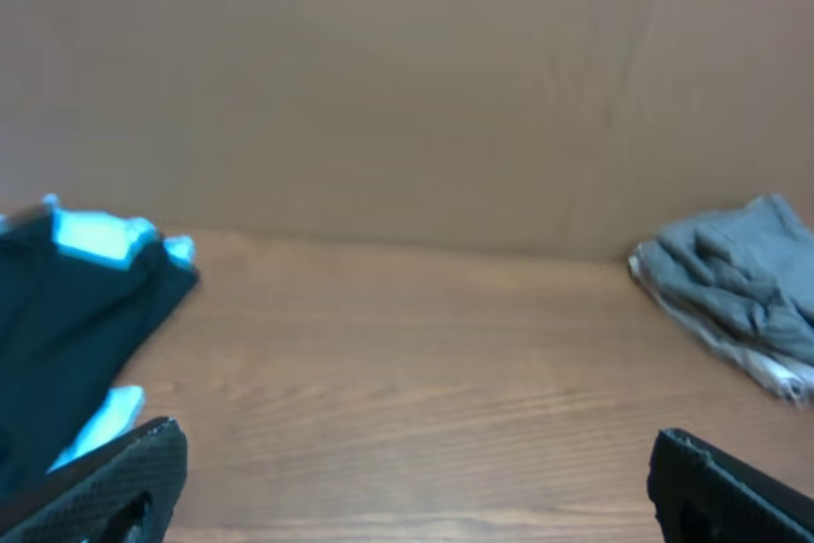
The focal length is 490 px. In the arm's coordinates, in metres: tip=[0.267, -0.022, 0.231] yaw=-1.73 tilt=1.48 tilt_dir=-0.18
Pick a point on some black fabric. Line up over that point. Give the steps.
Black fabric: pixel (48, 315)
Where the gripper would land: below the picture
Error right in the picture ~ -0.264 m
Error up in the picture ~ 0.254 m
Picture right, in the arm's axes = (cos(yaw), sin(yaw)) = (cos(-1.73), sin(-1.73)) = (-0.159, -0.987)
Picture up, in the arm's axes = (-sin(yaw), cos(yaw)) = (0.987, -0.159)
Move = error right * picture right + error up * picture up = -0.264 * (-0.159, -0.987) + 0.254 * (0.987, -0.159) = (0.293, 0.220) m
New position = tip + move = (0.267, -0.022) + (0.293, 0.220) = (0.560, 0.198) m
Length of the move = sqrt(0.293**2 + 0.220**2) = 0.366 m
Lined up already (within 0.02 m)? 0.366 >= 0.02, so no
